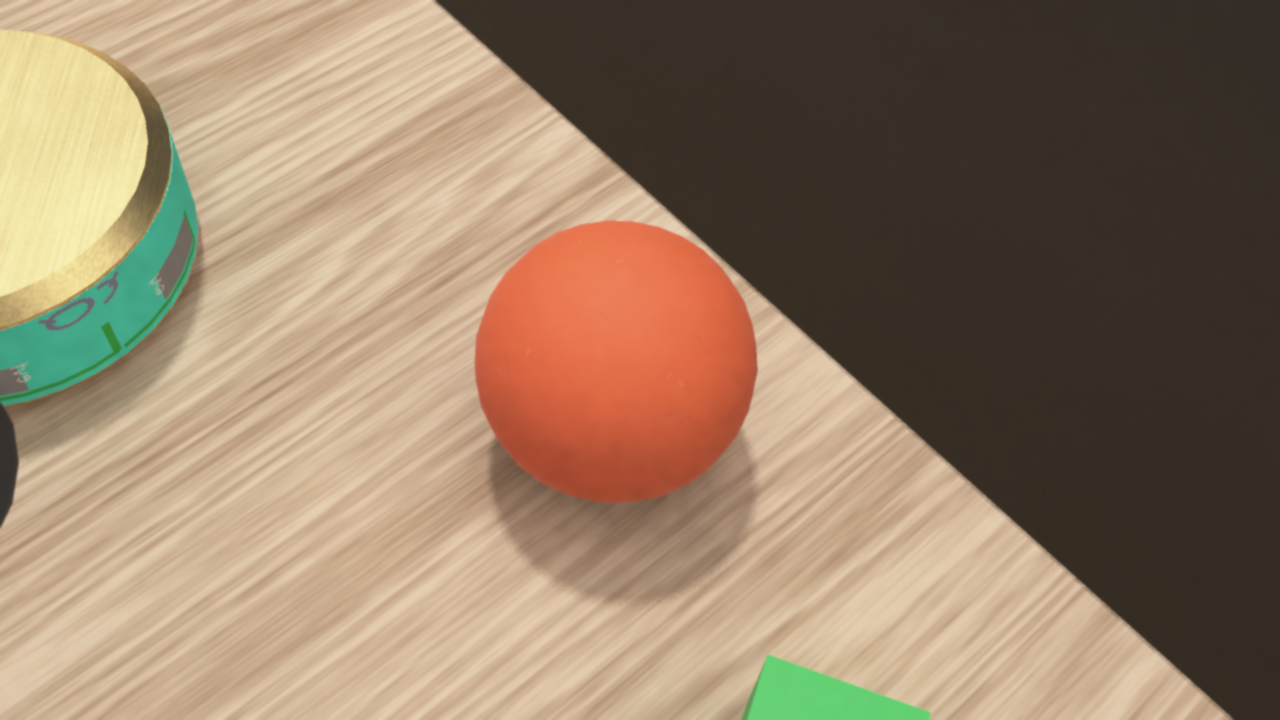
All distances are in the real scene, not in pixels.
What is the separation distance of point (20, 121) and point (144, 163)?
30 mm

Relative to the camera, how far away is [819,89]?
1.498 ft

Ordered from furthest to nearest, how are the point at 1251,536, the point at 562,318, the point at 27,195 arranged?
the point at 1251,536 > the point at 27,195 > the point at 562,318

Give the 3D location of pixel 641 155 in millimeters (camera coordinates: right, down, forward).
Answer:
(1, -90, 576)

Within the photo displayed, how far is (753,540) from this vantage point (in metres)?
0.276

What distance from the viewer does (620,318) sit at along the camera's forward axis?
0.237 m

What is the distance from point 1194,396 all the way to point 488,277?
0.227 meters

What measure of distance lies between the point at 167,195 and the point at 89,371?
0.135 ft

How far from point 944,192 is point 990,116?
0.133ft

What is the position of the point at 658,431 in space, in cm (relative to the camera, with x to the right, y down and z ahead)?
(0.3, 1.3, 24.0)

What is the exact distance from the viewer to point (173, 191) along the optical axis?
0.282 meters

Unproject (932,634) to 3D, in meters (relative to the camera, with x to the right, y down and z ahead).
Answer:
(0.060, 0.056, 0.267)

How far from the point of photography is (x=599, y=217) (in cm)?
32.0

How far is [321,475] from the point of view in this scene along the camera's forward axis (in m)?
0.278

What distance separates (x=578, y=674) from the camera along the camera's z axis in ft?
0.846

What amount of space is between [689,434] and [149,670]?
0.374 ft

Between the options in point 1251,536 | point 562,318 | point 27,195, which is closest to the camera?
point 562,318

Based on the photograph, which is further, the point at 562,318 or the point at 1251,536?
the point at 1251,536

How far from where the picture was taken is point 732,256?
565 mm

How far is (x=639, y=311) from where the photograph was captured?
237 mm

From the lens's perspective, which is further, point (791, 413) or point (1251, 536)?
point (1251, 536)

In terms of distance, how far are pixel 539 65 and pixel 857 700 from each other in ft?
1.412

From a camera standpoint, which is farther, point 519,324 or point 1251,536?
point 1251,536
